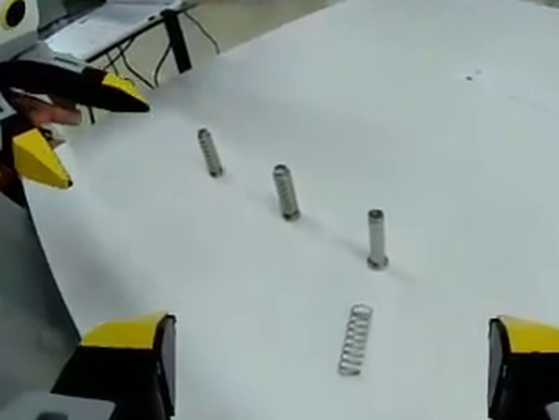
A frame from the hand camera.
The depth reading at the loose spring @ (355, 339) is 25.8 centimetres.
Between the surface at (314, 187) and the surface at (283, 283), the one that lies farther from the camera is the surface at (314, 187).
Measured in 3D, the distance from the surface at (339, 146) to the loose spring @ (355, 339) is 23.7 centimetres.
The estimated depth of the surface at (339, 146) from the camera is 42.5 centimetres.
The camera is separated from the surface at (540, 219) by 28.6 centimetres.
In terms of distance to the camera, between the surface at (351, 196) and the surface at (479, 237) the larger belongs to the surface at (351, 196).
